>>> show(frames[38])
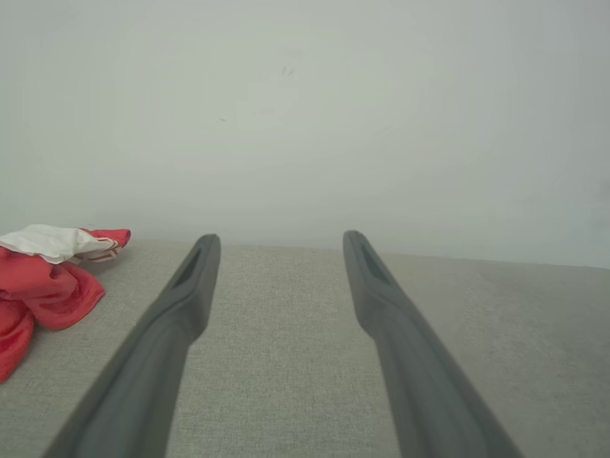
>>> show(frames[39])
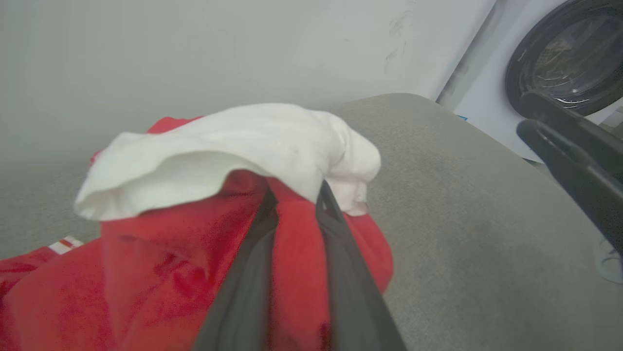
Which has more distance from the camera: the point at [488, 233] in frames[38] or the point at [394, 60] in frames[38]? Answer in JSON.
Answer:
{"result": "point at [488, 233] in frames[38]"}
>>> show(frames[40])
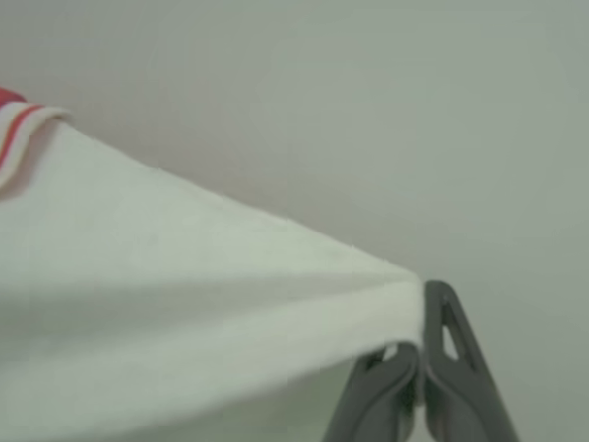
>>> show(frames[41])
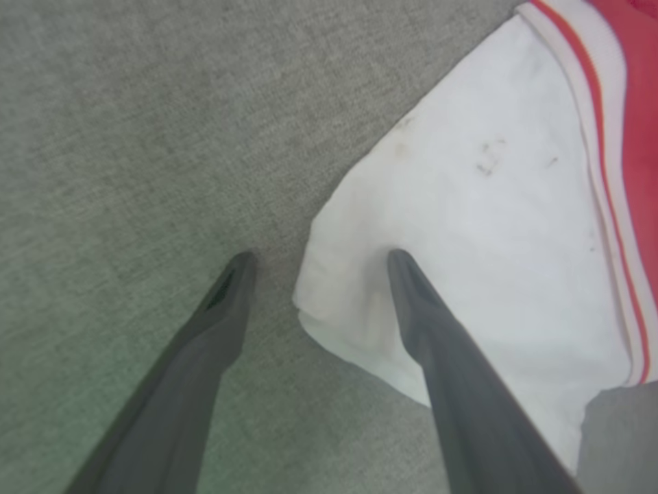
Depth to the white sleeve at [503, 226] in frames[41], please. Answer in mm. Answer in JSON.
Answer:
{"result_mm": 117}
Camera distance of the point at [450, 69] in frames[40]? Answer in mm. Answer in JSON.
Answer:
{"result_mm": 206}
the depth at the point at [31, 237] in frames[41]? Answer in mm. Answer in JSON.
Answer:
{"result_mm": 82}
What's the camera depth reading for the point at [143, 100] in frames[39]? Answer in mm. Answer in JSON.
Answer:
{"result_mm": 408}
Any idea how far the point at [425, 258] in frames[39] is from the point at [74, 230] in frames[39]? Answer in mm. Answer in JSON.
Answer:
{"result_mm": 357}
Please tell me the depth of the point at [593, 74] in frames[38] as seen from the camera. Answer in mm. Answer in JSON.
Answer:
{"result_mm": 560}
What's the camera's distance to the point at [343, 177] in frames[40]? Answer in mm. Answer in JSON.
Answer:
{"result_mm": 232}
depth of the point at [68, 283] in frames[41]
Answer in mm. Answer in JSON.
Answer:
{"result_mm": 85}
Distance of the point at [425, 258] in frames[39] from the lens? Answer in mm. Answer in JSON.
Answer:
{"result_mm": 261}
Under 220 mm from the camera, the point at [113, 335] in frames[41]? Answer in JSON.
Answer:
{"result": true}
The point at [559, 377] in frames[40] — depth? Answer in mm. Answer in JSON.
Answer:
{"result_mm": 238}
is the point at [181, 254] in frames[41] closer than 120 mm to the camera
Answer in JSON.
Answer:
{"result": true}
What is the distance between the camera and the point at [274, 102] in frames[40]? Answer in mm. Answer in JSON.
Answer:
{"result_mm": 230}
